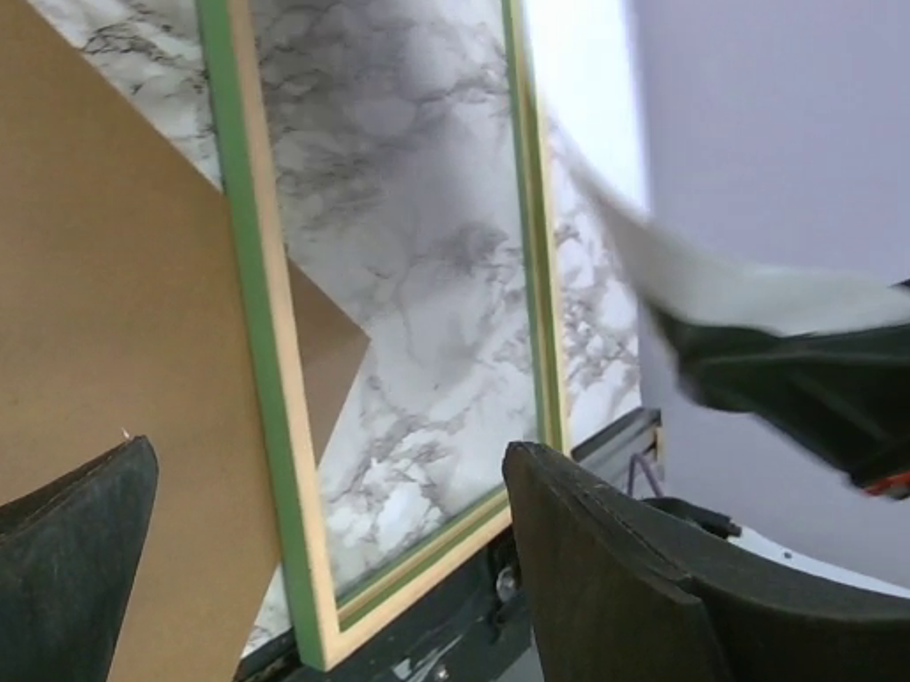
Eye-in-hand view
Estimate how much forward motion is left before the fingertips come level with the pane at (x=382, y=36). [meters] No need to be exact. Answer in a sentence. In the pointing direction, the distance still to close between the jaws and the pane at (x=382, y=36) is 0.36 m.
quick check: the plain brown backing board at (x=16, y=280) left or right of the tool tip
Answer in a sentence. The lateral correction needed for the plain brown backing board at (x=16, y=280) is to the left.
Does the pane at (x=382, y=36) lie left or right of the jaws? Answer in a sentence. Compared with the jaws, the pane at (x=382, y=36) is off to the right.
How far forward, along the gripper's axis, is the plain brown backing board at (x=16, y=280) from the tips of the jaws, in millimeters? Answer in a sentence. The axial distance from the jaws to the plain brown backing board at (x=16, y=280) is 118 mm.
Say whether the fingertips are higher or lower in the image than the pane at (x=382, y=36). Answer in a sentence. The fingertips are lower in the image.
